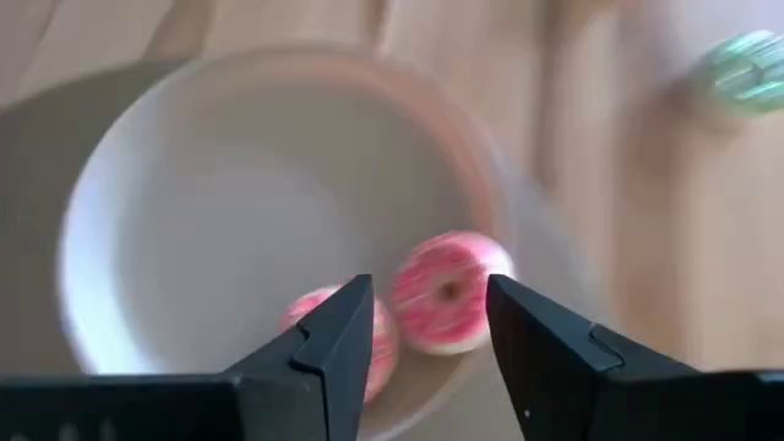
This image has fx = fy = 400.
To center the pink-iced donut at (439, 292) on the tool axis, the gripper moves 0.006 m to the right and 0.027 m down.
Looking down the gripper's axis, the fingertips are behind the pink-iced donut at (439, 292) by 0.045 m.
